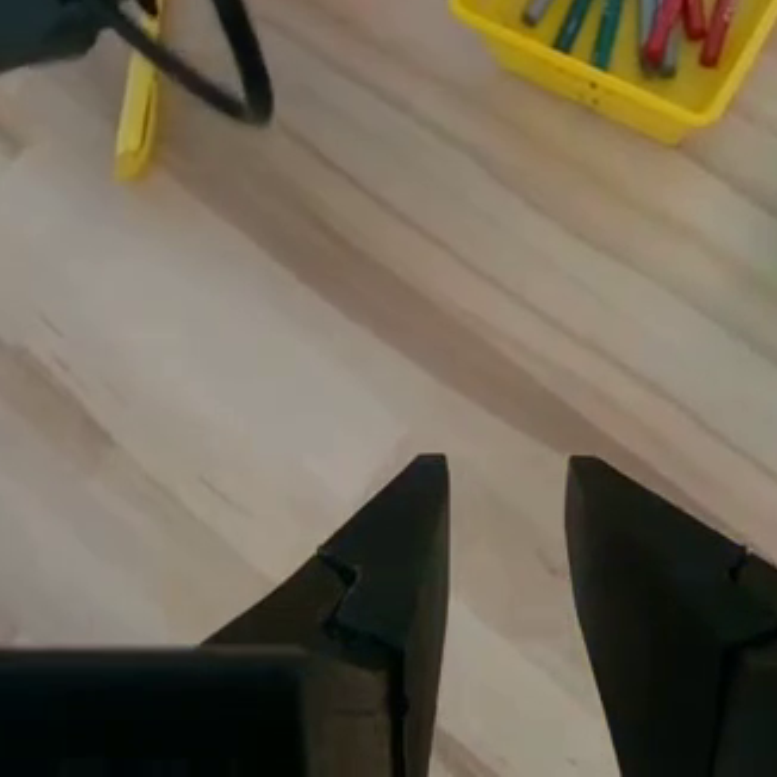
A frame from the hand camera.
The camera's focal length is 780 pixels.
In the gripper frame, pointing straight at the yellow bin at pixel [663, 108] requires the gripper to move up.
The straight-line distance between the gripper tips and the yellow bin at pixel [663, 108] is 8.4 inches.
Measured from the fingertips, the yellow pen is 12.9 inches away.
